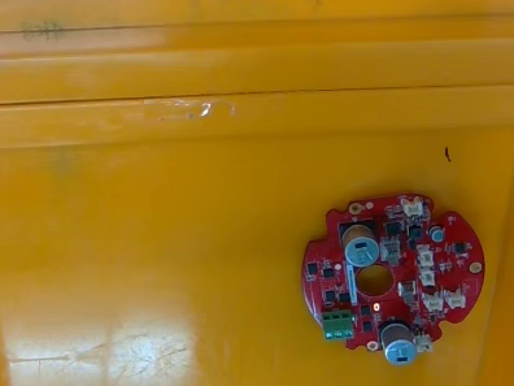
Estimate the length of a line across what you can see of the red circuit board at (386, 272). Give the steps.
Actual size ≈ 9.1 cm
Edges: (303, 272), (483, 272)
Apparent size = 483 − 303 = 180 px
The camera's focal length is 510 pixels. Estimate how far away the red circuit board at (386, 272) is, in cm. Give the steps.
Distance from the camera = focal length × actual size ÷ apparent size = 510 × 9.1 ÷ 180 = 25.8 cm
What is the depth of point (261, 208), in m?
0.258
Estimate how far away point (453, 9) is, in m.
0.226
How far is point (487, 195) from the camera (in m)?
0.259
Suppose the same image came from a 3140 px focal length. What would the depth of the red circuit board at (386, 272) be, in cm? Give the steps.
Distance from the camera = focal length × actual size ÷ apparent size = 3140 × 9.1 ÷ 180 = 158.7 cm
